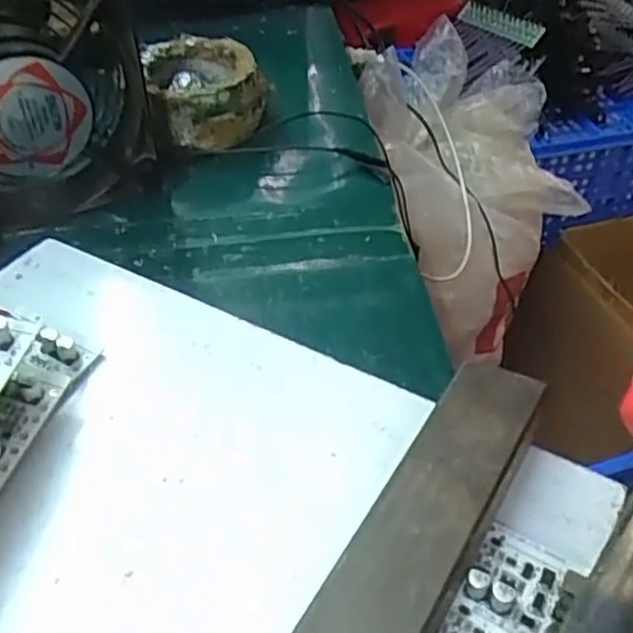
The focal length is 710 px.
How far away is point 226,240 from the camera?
1.212 ft

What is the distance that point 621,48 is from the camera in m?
1.11

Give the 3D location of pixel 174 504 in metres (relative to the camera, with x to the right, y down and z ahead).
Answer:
(-0.045, 0.059, 0.224)

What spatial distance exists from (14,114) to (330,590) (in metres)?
0.27

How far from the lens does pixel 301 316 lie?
0.33 metres

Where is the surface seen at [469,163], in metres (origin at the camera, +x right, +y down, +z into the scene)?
(0.171, -0.171, 0.787)

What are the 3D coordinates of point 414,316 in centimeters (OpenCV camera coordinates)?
(4.6, 0.0, 33.0)

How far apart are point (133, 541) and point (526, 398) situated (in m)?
0.13

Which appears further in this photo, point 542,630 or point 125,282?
point 125,282

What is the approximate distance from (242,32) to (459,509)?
455mm

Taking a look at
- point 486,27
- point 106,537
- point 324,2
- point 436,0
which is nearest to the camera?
point 106,537

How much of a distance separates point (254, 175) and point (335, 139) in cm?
5.5

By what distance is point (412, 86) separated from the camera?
0.81 m

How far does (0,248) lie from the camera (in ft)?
1.20

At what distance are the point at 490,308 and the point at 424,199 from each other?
0.552 ft

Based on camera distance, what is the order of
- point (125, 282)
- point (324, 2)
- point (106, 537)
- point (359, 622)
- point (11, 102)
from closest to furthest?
point (359, 622)
point (106, 537)
point (125, 282)
point (11, 102)
point (324, 2)

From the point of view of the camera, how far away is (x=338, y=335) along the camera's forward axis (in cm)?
32.0

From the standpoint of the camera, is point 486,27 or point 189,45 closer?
point 189,45

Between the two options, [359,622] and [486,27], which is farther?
[486,27]

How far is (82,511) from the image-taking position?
22.3 cm

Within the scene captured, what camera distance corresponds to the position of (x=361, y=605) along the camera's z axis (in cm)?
18.4

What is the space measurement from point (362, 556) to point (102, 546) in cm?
8.0

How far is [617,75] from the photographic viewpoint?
43.69 inches
